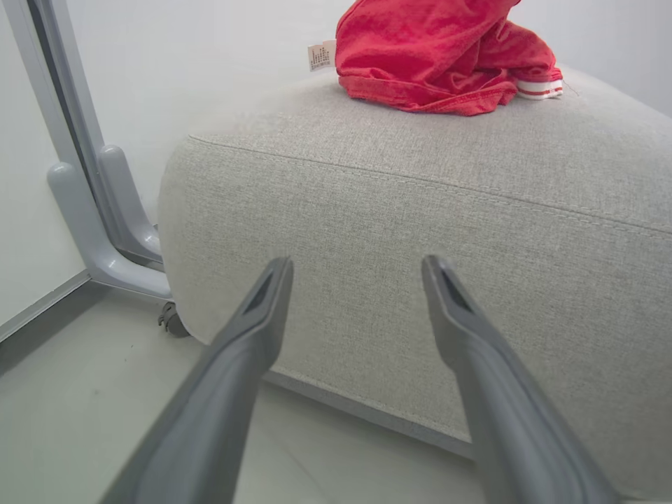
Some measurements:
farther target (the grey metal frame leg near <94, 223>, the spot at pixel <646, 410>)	the grey metal frame leg near <94, 223>
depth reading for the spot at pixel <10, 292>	46.8 cm
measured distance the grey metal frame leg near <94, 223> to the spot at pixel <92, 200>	3.6 cm
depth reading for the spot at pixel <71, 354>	52.7 cm
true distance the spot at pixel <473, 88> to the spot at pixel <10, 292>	60.7 cm
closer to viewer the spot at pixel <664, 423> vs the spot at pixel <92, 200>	the spot at pixel <664, 423>
